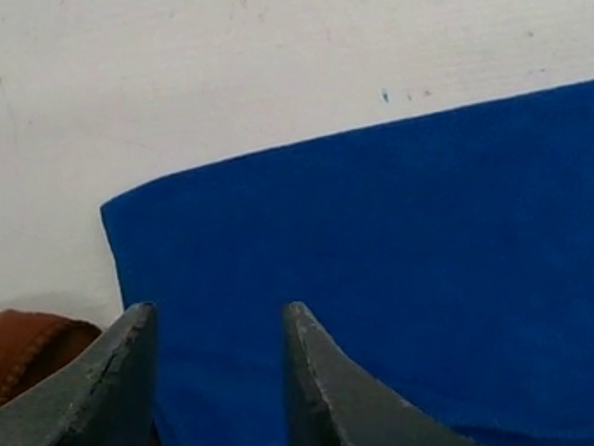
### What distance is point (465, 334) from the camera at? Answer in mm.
Point (465, 334) sits about 277 millimeters away.

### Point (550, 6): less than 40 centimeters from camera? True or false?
True

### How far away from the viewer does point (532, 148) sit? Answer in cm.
Depth: 28.7 centimeters.

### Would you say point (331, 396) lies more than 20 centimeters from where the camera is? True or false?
False

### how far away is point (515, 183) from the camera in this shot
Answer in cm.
Around 28.5 centimeters.

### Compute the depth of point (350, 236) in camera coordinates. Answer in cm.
Depth: 28.8 centimeters.

